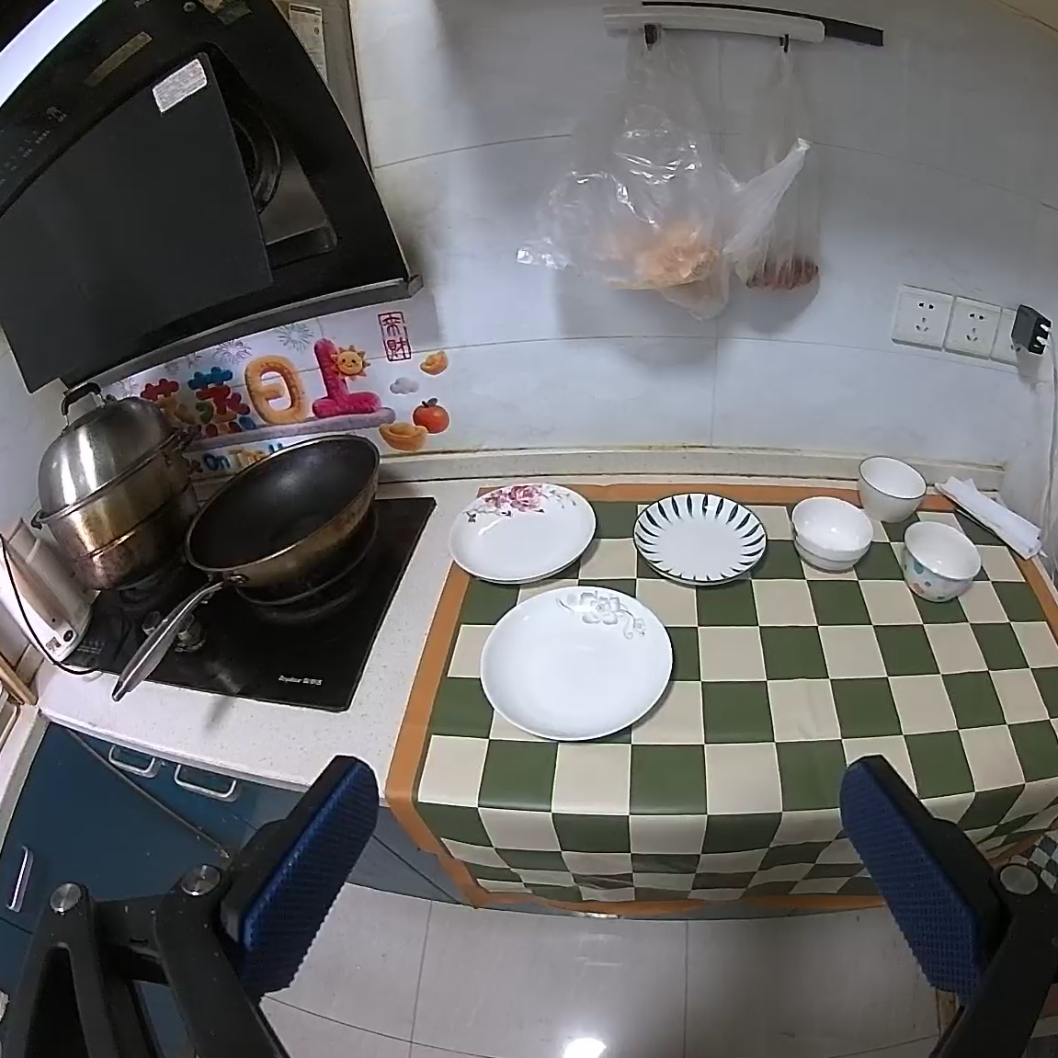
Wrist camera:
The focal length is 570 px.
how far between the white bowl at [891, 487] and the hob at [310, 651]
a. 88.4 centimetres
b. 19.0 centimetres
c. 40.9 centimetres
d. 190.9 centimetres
a
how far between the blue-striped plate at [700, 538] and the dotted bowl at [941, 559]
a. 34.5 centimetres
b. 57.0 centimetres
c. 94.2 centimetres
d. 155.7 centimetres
a
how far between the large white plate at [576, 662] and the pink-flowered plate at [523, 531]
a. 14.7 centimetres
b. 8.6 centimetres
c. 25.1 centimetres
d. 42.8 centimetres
c
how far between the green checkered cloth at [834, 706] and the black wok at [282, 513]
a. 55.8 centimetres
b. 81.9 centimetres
b
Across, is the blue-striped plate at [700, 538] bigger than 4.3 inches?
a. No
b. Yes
b
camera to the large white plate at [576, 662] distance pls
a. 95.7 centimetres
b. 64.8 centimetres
b
